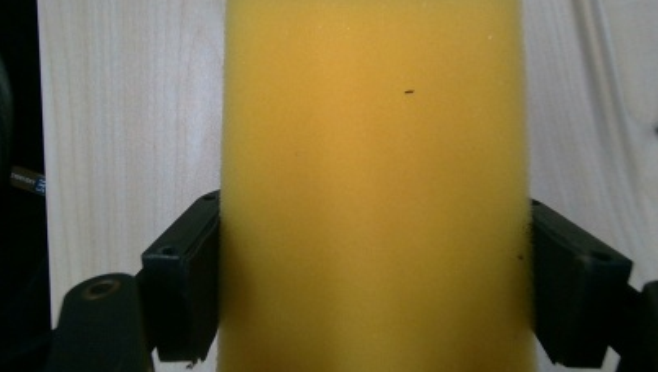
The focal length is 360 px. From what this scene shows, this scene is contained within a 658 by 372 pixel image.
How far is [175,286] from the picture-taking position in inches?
2.63

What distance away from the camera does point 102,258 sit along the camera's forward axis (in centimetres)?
13.9

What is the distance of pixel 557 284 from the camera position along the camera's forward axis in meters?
0.07

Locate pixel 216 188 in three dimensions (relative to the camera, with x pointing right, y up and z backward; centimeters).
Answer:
(-4.4, -0.1, -14.0)

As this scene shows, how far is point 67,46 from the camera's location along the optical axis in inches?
5.80

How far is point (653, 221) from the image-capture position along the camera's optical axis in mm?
131

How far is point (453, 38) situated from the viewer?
0.246 ft

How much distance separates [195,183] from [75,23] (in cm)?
8.7

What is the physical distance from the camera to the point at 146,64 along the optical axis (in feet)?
0.48

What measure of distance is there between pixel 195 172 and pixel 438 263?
0.10 m

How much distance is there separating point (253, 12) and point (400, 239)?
0.192 feet

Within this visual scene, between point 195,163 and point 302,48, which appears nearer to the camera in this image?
point 302,48

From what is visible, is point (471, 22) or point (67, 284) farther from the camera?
point (67, 284)

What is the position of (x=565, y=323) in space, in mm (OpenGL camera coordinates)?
(47, -27, -70)

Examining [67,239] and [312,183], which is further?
[67,239]

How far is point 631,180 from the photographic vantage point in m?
0.13

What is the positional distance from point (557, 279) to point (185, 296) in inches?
2.90

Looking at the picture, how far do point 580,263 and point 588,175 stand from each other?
0.09 metres

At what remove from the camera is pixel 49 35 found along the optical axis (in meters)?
0.15

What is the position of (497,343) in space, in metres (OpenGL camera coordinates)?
(0.036, -0.033, -0.075)

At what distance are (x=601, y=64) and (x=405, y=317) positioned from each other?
0.437 ft
